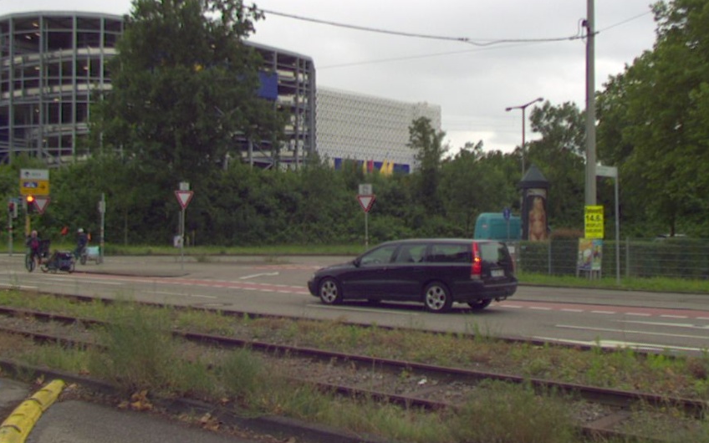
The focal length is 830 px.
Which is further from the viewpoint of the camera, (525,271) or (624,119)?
(624,119)

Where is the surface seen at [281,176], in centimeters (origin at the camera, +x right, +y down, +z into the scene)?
(-689, -409, 7827)

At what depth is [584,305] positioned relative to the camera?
63.9ft

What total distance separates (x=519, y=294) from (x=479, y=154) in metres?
54.4

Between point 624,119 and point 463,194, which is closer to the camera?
point 624,119

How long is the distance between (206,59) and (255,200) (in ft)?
42.7

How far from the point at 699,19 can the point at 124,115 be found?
45783 millimetres

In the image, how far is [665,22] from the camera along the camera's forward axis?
4006 cm

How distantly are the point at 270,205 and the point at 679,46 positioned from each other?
133ft

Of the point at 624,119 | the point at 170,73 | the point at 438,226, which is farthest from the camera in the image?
the point at 438,226

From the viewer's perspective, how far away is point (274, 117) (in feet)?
225

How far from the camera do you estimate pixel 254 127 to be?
7038 centimetres

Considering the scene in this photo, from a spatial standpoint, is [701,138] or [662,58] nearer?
[701,138]

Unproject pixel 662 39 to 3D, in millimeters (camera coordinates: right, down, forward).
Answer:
(15071, -8678, 41143)

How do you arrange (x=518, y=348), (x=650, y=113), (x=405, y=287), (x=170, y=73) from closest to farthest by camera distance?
(x=518, y=348), (x=405, y=287), (x=650, y=113), (x=170, y=73)

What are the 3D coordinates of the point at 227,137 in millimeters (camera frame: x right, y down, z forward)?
(-9544, -6146, 62317)

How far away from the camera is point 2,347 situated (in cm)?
1074

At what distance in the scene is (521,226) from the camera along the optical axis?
50074mm

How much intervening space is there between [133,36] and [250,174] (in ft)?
58.7

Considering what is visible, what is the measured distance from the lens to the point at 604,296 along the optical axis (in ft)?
68.1

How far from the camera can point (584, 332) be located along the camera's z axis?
534 inches

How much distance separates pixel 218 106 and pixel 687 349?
62.4 metres

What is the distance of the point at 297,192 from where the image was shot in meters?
75.6
